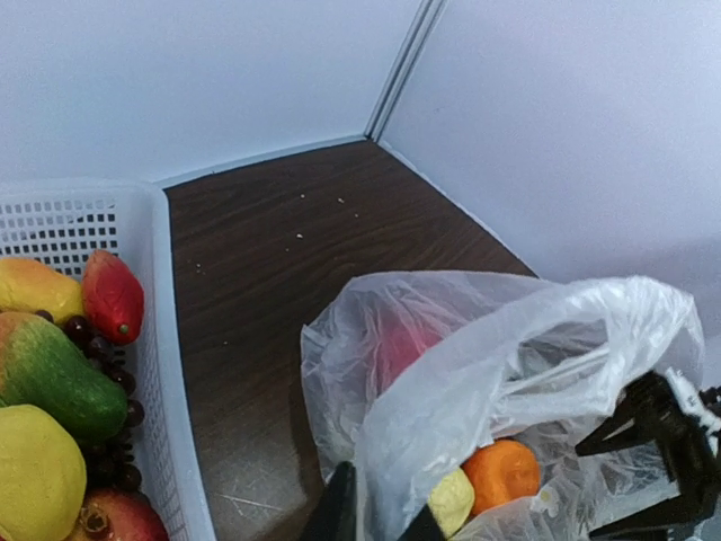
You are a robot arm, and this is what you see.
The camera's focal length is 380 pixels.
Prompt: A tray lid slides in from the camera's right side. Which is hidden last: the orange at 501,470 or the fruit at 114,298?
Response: the fruit

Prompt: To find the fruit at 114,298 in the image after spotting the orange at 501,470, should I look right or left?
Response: left

